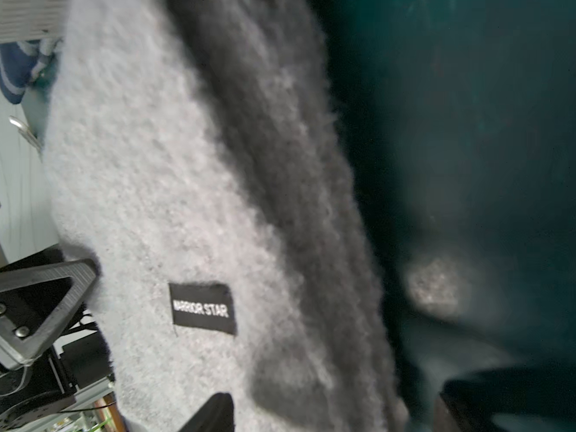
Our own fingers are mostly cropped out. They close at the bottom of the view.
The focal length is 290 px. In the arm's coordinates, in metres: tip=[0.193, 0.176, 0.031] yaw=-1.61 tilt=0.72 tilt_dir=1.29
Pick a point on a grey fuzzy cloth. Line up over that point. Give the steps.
Grey fuzzy cloth: at (197, 167)
Spot straight below the gripper: (336, 418)
Error right in the picture ≈ -0.026 m
Error up in the picture ≈ 0.074 m
Picture right, in the arm's axes = (cos(yaw), sin(yaw)) = (cos(-1.61), sin(-1.61)) = (-0.039, -0.999)
Picture up, in the arm's axes = (-sin(yaw), cos(yaw)) = (0.999, -0.039)
Move = error right · picture right + error up · picture up = -0.026 · (-0.039, -0.999) + 0.074 · (0.999, -0.039) = (0.075, 0.023) m
New position = tip + move = (0.193, 0.176) + (0.075, 0.023) = (0.268, 0.199) m
Distance to move = √(0.075² + 0.023²) = 0.078 m
Lined up before the move (within 0.02 m)? 0.078 ≥ 0.02, so no
